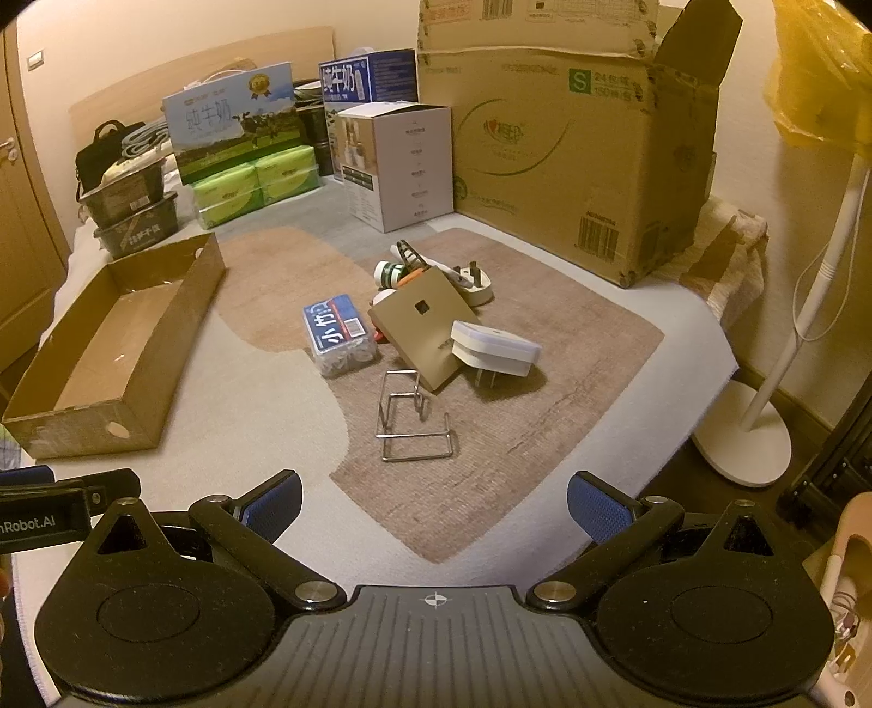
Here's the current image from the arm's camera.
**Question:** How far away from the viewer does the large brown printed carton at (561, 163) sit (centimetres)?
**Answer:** approx. 42.5 cm

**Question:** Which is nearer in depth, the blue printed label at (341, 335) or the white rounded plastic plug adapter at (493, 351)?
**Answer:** the white rounded plastic plug adapter

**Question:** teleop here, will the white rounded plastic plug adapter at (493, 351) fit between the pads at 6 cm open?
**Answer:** yes

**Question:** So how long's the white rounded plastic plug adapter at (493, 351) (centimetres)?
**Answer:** approx. 7.0 cm

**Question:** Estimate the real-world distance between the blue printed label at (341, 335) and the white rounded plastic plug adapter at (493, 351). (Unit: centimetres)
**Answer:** approx. 14.1 cm

